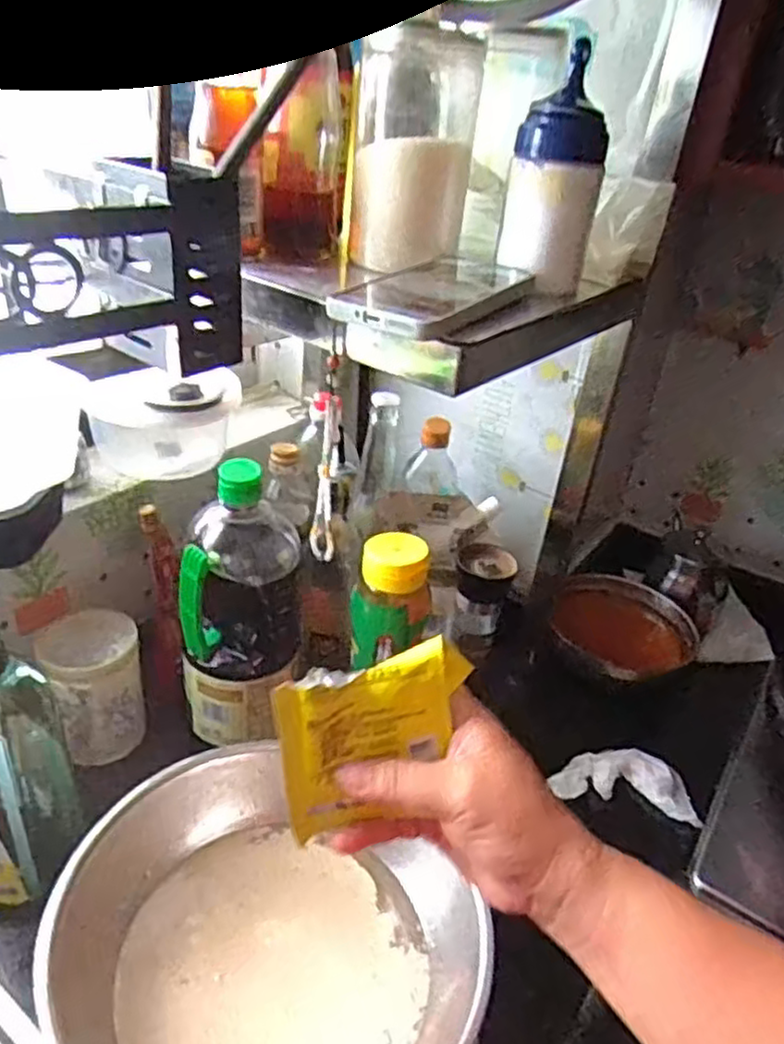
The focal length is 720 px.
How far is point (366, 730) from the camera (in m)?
0.336
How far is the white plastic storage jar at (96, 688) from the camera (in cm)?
66.8
